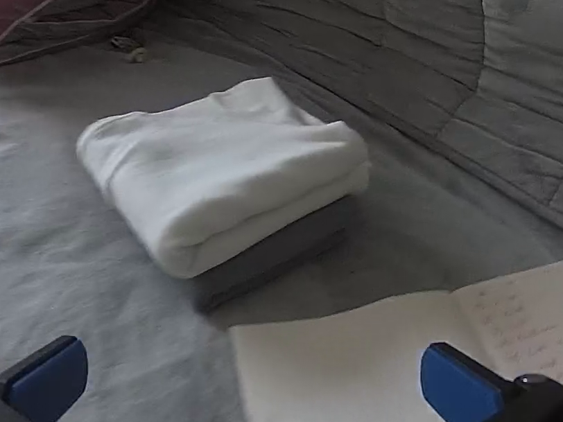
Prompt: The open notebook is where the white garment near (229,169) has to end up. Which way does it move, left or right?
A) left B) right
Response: B

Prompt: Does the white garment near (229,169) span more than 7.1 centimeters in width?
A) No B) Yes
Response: B

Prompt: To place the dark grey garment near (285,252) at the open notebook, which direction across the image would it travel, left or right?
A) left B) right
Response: B

